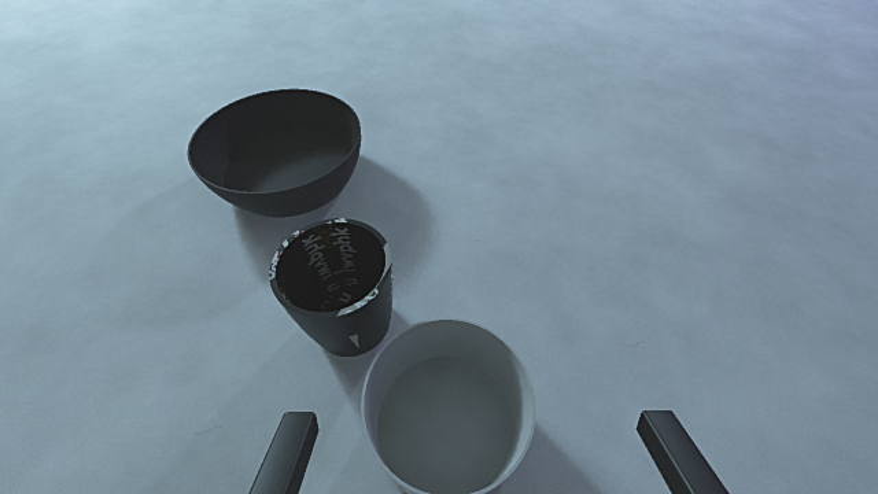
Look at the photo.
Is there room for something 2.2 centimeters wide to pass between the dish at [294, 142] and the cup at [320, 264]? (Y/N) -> Y
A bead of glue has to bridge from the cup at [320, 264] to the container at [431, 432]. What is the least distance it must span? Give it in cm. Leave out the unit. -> 1.4
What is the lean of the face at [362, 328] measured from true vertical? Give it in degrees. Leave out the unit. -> 5
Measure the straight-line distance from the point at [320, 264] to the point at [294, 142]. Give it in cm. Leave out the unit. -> 12.7
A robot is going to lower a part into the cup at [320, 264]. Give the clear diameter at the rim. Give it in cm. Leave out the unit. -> 4.3
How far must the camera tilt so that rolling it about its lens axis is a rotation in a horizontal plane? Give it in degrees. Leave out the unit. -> 37
